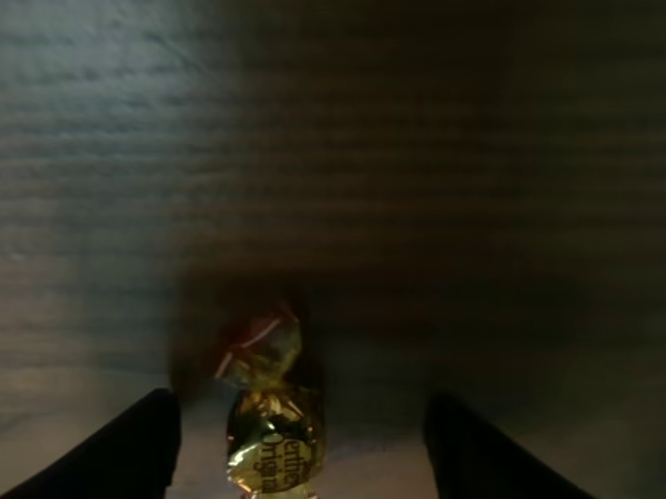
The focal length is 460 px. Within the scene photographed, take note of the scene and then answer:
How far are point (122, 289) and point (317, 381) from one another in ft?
0.144

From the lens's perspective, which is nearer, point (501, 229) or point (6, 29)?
point (6, 29)

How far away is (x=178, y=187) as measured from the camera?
3.03 inches

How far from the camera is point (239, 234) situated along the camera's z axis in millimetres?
81

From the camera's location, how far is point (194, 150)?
0.075 m

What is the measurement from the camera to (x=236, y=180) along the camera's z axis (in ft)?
0.254

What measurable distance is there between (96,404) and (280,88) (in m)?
0.077

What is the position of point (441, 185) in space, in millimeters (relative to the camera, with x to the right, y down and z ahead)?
(19, -11, 81)

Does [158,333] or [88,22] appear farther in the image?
[158,333]

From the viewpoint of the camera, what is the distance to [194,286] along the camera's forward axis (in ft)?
0.279

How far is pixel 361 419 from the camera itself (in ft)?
0.335

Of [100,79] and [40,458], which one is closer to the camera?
[100,79]

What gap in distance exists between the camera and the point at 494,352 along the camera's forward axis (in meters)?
0.097

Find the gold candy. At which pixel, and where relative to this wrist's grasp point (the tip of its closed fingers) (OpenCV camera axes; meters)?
(269, 413), offset (-0.007, 0.000, -0.013)

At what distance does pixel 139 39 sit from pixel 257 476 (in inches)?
3.15

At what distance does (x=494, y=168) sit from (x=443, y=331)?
3.4 cm

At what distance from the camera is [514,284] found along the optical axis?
0.296ft

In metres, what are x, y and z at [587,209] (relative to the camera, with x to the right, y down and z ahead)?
(0.046, -0.007, 0.085)
